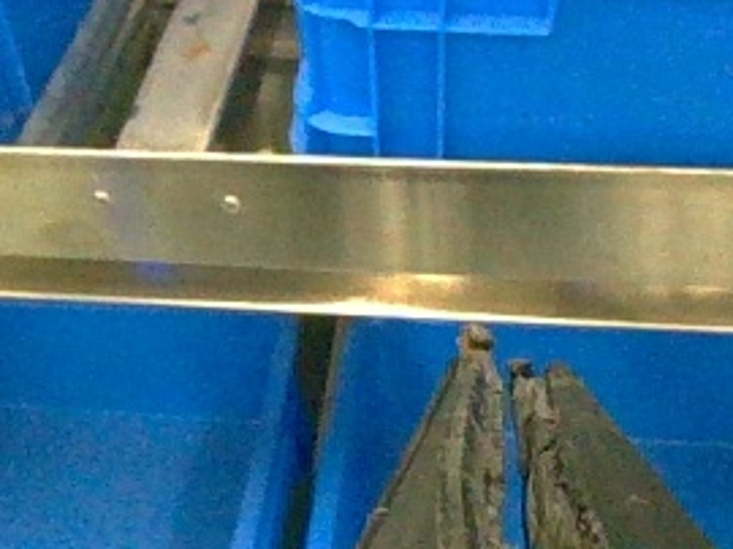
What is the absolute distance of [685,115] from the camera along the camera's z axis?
422 mm

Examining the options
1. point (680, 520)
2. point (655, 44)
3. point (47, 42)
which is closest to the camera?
point (680, 520)

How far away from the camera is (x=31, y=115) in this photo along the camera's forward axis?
1.566 ft

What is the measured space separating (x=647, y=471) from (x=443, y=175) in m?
0.311

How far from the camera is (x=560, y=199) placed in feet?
1.288

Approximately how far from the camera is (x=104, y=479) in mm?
932

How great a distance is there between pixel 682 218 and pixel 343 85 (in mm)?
144

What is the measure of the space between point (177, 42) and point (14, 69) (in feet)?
0.250

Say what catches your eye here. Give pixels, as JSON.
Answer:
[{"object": "steel shelf rail", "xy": [642, 229]}]

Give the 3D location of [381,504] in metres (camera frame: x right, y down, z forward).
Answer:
(0.001, 0.017, 0.082)

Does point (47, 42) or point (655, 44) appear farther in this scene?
point (47, 42)

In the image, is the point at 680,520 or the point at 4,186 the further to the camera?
the point at 4,186

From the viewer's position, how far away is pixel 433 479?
0.082 metres

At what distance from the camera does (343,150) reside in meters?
0.460

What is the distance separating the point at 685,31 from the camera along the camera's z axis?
394 millimetres

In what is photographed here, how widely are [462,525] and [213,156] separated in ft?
1.144

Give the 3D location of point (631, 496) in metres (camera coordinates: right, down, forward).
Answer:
(0.019, 0.016, 0.078)

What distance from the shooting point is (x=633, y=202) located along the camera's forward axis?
39.1 cm
